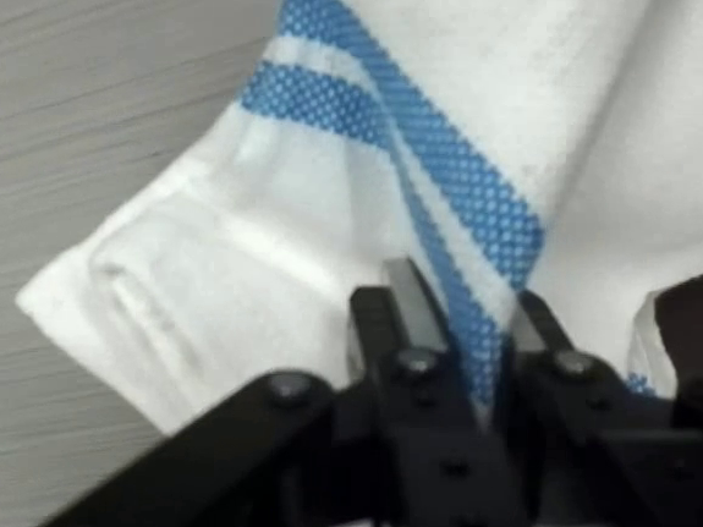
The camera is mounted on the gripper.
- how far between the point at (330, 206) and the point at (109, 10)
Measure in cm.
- Approx. 13.1 centimetres
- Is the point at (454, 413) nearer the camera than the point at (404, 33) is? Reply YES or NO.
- YES
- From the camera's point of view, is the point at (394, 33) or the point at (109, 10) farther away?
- The point at (109, 10)
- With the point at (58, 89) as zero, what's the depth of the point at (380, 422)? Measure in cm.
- Approx. -15.4 centimetres
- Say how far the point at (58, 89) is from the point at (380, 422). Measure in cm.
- Approx. 19.6 centimetres
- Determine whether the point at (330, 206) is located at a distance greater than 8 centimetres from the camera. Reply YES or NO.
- YES
